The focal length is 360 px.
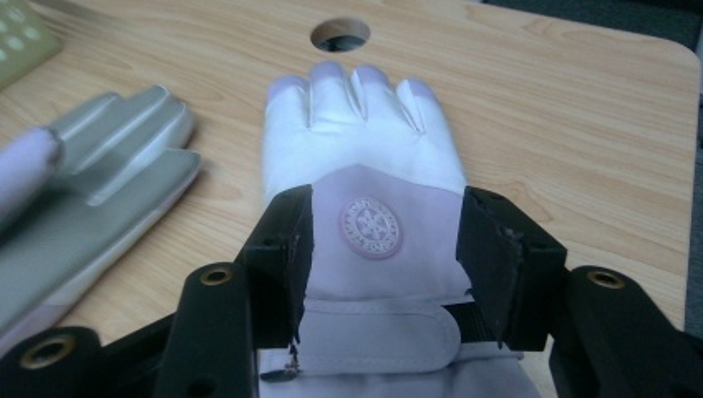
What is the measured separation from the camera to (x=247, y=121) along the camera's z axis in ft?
0.818

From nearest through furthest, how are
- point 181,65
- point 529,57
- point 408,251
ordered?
point 408,251, point 529,57, point 181,65

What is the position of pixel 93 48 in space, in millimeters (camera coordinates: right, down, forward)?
(-225, -131, 313)

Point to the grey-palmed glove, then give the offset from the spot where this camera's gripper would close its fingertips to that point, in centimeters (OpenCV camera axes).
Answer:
[106,181], offset (-14.5, -1.6, 8.8)

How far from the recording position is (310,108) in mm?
203

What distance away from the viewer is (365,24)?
30.3cm

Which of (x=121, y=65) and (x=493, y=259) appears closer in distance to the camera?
(x=493, y=259)

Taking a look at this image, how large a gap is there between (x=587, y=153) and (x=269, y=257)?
0.217 metres

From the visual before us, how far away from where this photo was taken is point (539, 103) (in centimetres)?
24.0

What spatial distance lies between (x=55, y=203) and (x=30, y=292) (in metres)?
0.050

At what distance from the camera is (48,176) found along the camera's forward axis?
0.551ft

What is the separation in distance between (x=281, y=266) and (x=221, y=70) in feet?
0.837

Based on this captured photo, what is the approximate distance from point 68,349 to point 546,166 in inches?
8.94

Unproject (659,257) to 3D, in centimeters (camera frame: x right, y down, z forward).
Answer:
(15.3, 2.9, 17.7)

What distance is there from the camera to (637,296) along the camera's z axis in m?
0.063

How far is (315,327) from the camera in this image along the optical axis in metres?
0.138

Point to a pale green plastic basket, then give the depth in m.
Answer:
[20,38], 0.288 m

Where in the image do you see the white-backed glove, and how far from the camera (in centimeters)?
(365,141), 18.3 centimeters

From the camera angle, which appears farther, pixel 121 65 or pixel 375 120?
pixel 121 65

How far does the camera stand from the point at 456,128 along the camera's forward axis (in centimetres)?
23.3
